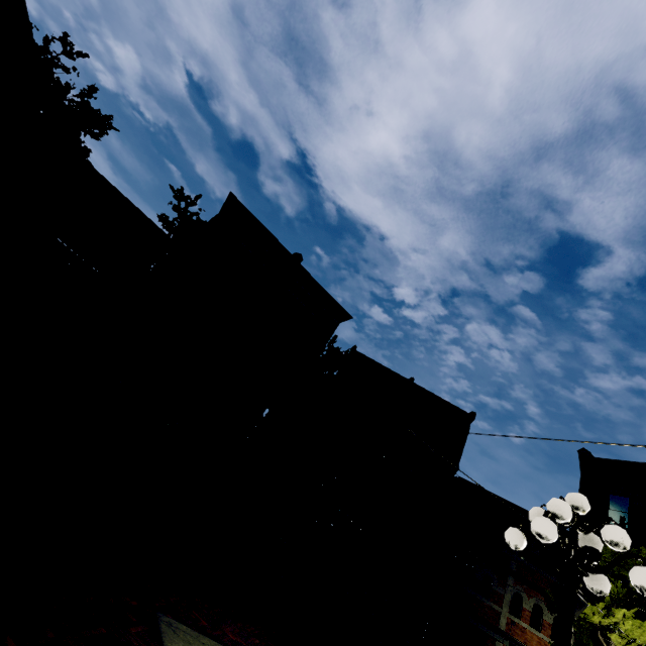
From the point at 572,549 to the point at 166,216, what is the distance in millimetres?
15342

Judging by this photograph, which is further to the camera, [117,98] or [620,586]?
[117,98]

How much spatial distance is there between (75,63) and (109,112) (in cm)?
1049

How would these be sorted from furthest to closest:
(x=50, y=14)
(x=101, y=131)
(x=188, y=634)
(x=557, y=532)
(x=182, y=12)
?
1. (x=182, y=12)
2. (x=50, y=14)
3. (x=101, y=131)
4. (x=188, y=634)
5. (x=557, y=532)

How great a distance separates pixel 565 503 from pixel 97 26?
112m

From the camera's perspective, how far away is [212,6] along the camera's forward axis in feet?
260

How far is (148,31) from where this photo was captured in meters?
76.7

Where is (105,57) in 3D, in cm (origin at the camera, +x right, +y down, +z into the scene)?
(-5026, -6145, 7462)

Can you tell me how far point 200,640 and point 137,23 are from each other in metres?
111

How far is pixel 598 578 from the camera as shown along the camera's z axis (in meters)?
3.79

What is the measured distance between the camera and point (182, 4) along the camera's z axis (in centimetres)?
7744

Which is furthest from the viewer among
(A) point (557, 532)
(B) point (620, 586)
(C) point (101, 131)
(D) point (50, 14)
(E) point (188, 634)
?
(D) point (50, 14)

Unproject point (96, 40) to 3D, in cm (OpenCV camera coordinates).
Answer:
(-5148, -6409, 7338)

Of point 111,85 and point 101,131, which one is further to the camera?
point 111,85

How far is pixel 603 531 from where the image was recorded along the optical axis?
3.59 m

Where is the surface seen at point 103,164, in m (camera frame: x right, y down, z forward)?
(-53.02, -38.39, 78.00)

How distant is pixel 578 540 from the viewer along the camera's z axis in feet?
13.0

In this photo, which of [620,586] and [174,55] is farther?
[174,55]

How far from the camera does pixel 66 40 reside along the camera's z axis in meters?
11.0

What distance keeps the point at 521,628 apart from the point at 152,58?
113 metres

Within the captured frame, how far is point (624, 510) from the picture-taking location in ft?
62.9

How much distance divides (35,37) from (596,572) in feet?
365

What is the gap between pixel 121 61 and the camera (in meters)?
76.1
